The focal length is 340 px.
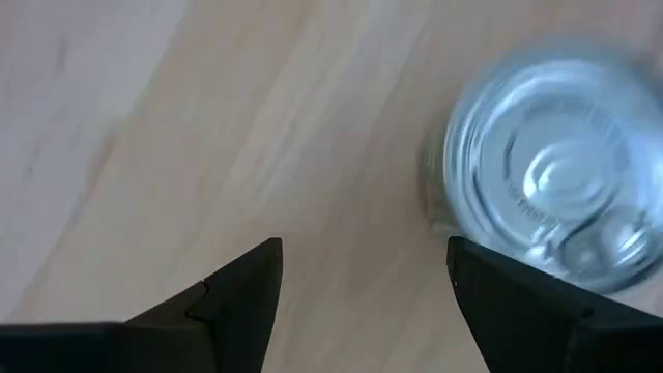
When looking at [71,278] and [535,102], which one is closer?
[535,102]

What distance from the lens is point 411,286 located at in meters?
0.137

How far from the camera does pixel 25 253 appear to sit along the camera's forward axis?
0.132 meters

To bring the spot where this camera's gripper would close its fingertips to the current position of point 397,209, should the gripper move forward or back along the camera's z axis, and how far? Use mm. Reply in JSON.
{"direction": "forward", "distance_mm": 28}

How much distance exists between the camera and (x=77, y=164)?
134mm

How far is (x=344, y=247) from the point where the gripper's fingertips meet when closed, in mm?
28

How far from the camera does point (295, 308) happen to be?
0.135 meters

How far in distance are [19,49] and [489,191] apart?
18.6cm

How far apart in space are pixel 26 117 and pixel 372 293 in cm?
15.6

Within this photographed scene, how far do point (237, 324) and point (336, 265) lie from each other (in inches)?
2.73

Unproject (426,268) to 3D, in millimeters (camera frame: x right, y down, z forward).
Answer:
(38, 32, 137)

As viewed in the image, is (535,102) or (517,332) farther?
(535,102)

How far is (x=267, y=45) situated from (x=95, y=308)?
0.127 m

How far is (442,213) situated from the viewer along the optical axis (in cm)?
13.7

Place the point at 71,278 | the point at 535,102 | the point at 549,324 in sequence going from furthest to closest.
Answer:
1. the point at 71,278
2. the point at 535,102
3. the point at 549,324

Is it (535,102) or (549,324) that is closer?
(549,324)

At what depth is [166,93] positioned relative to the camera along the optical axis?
0.135 meters

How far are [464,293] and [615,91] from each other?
0.257 feet

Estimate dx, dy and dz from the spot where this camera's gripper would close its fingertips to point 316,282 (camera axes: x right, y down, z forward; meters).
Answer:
(-0.017, 0.018, 0.026)

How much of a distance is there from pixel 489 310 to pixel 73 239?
15.2 centimetres

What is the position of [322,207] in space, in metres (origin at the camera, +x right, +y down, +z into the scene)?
(-0.005, 0.007, 0.136)

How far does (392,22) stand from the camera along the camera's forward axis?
13.9 cm

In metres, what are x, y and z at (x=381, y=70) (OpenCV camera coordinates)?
(0.020, -0.049, 0.138)

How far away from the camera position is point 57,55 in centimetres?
13.4

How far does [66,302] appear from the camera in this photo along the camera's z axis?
132 millimetres

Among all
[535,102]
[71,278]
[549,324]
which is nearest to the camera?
[549,324]

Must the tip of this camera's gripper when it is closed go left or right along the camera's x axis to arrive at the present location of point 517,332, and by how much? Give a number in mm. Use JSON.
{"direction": "right", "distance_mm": 30}
